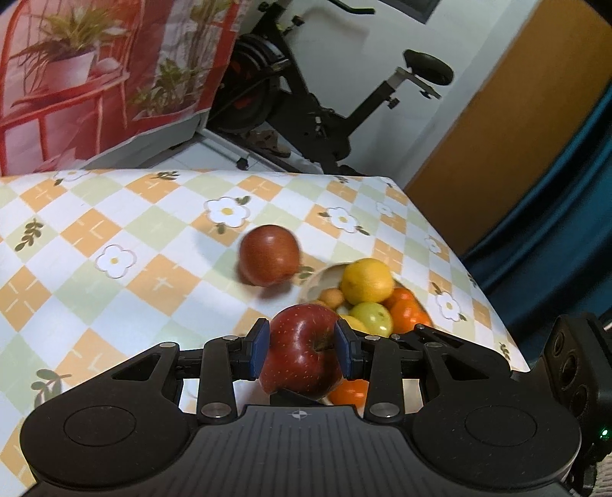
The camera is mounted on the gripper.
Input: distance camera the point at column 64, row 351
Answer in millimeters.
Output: Roughly 170 mm.
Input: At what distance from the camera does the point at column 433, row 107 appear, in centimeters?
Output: 111.5 cm from the camera.
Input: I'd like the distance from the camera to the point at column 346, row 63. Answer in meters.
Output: 1.121 m from the camera.
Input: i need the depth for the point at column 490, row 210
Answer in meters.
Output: Estimated at 0.761 m.
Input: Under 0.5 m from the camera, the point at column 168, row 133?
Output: No.
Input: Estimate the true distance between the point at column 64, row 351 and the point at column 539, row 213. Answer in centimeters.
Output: Estimated: 107.4 cm.
